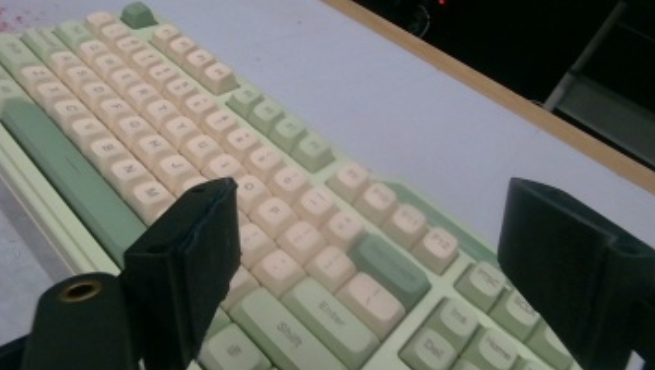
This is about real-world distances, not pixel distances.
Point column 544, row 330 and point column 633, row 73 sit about sixty-two inches from each other.
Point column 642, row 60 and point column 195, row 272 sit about sixty-six inches from each other.
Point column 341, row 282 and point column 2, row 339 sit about five inches from each other.
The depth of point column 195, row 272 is three inches.
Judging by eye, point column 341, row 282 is seven inches from the camera.
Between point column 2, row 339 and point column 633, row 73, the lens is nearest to point column 2, row 339.
